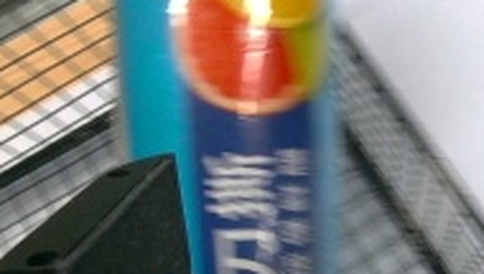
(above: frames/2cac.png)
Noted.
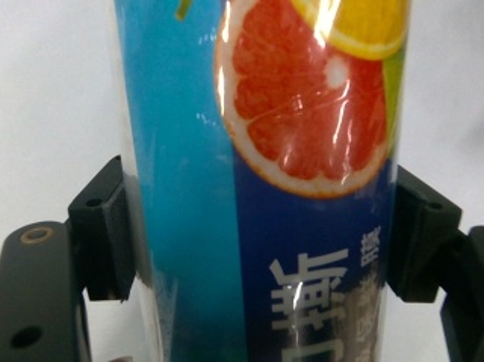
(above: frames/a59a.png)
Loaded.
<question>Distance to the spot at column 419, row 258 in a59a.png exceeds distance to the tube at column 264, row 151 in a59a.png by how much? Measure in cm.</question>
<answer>2 centimeters.</answer>
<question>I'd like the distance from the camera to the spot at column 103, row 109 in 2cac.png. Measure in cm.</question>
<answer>29 centimeters.</answer>
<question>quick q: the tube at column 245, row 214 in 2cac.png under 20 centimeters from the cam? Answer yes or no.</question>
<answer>Yes.</answer>
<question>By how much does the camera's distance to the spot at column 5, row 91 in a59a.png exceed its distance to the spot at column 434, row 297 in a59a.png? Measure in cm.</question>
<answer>7 centimeters.</answer>
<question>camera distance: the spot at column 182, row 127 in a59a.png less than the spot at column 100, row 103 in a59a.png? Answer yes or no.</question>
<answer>Yes.</answer>
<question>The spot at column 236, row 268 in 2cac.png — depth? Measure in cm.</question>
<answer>13 centimeters.</answer>
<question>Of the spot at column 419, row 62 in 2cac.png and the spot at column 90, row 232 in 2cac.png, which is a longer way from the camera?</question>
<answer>The spot at column 419, row 62 in 2cac.png.</answer>
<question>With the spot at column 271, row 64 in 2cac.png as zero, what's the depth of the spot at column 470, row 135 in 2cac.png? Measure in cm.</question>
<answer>11 centimeters.</answer>
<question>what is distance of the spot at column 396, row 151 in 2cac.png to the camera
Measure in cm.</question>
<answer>24 centimeters.</answer>
